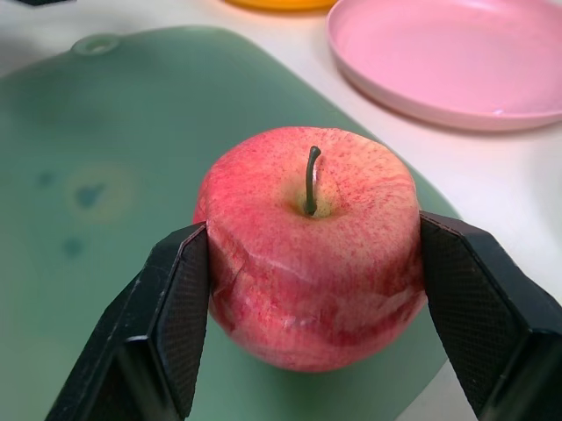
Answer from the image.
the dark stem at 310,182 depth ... 9.5cm
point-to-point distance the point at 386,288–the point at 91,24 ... 35.7cm
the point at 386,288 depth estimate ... 8.0cm
